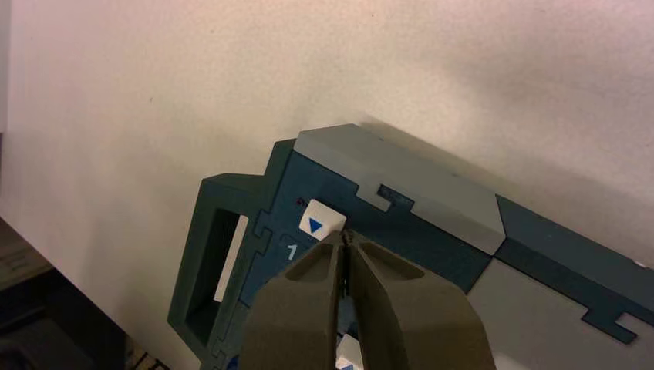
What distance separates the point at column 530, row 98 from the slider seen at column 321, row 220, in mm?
Best guess: 141mm.
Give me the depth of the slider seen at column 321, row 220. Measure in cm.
Roughly 15.6cm.
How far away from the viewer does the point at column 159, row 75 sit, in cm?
I'd say 30.0cm.
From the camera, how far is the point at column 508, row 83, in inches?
Depth: 7.5in.
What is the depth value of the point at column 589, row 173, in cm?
Roughly 18.4cm from the viewpoint.
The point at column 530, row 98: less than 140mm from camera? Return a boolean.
false
